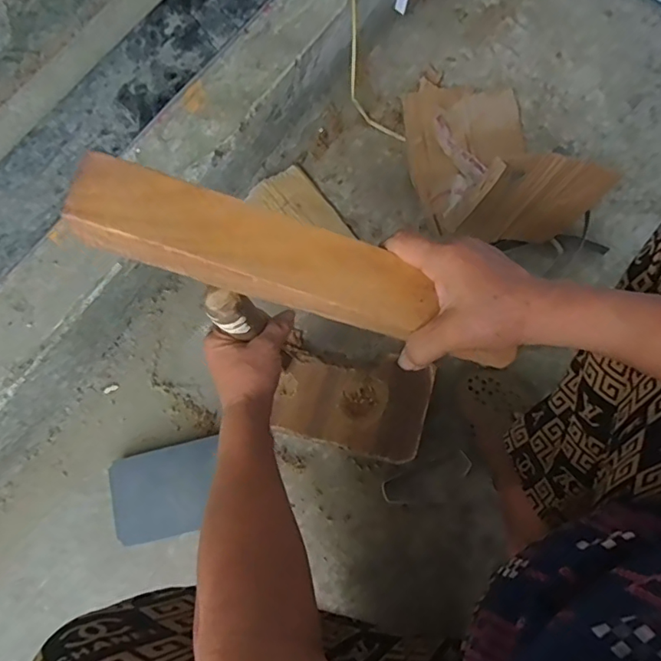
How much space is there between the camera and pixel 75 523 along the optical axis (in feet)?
2.022

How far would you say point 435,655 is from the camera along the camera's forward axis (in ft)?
1.173

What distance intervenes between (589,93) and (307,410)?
61.1 centimetres

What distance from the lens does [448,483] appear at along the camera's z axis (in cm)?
61.8

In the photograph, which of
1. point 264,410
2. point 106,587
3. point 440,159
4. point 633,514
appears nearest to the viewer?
point 633,514

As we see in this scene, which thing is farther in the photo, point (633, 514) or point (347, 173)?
point (347, 173)

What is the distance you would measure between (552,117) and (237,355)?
0.592 m

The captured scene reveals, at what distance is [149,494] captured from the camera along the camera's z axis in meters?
0.585

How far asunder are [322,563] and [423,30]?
74.2 cm

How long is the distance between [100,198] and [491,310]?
260mm

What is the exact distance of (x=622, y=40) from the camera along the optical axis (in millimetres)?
781

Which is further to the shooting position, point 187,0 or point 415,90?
point 415,90

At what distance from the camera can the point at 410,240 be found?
0.360m

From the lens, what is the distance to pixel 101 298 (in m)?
0.591

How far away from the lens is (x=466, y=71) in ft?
2.529

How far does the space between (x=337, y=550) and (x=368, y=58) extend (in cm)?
66.9

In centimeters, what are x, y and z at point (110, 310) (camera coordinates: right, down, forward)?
(-25.1, -2.2, 60.5)

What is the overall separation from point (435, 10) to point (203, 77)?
0.390 metres

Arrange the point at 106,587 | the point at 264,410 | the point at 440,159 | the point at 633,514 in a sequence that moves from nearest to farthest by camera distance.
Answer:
1. the point at 633,514
2. the point at 264,410
3. the point at 106,587
4. the point at 440,159

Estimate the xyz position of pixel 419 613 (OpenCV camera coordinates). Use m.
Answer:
(0.101, 0.317, 0.578)

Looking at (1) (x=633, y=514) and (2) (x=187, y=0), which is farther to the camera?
(2) (x=187, y=0)

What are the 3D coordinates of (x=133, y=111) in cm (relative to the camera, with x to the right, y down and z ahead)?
(-22.0, -24.5, 60.2)

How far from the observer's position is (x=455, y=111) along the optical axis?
2.374ft
